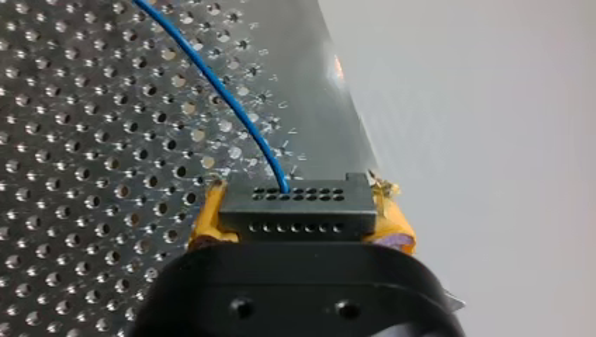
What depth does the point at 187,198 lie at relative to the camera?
1.020 feet

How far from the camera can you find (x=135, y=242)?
0.304 meters

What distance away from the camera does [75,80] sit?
0.305 m

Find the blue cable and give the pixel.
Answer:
(211, 77)

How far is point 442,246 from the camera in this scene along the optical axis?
336 mm

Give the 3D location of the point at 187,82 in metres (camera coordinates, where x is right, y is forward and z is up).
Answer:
(-0.083, 0.313, 0.073)

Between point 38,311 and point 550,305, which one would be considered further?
point 550,305

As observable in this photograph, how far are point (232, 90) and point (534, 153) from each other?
0.810 feet

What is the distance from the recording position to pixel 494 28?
348mm

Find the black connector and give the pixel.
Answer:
[298,204]

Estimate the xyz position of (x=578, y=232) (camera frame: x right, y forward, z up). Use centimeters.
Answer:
(22.6, 34.4, -4.2)

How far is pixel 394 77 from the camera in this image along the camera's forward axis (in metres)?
0.338

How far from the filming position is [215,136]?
31.4 cm

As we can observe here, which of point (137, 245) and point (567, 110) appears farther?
point (567, 110)

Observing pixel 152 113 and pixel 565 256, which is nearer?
pixel 152 113

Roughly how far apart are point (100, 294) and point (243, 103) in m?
0.171

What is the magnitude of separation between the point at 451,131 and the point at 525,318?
160 mm

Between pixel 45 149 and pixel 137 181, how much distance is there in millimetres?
67

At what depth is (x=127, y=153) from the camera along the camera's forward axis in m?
0.306
